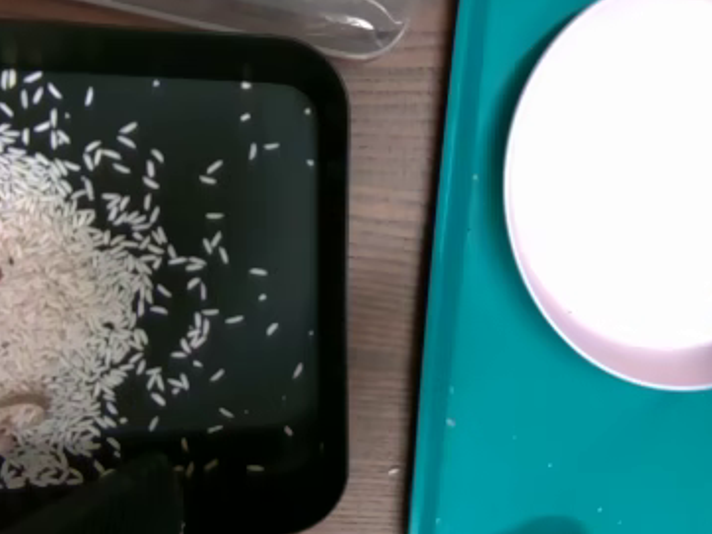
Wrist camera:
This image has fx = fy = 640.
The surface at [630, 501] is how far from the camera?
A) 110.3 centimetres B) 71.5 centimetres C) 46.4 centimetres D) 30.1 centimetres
D
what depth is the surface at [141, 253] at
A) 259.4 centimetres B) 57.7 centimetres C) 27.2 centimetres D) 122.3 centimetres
C
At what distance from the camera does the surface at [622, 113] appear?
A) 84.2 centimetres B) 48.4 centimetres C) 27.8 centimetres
C
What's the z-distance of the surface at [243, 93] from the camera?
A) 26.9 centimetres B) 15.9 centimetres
A
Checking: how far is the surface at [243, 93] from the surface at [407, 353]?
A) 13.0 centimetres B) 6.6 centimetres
A
